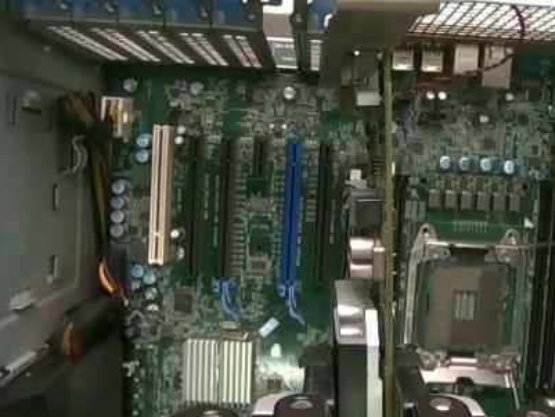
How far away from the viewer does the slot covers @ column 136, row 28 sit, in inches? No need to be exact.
10 inches from the camera.
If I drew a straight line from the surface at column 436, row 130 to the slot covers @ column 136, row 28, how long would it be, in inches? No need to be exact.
7 inches or so.
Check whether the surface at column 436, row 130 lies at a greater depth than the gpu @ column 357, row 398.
yes
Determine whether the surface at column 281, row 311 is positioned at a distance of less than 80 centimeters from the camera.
yes
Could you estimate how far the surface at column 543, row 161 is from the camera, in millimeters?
Maybe 335 millimeters.
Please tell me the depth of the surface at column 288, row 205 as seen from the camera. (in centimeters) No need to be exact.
Roughly 34 centimeters.
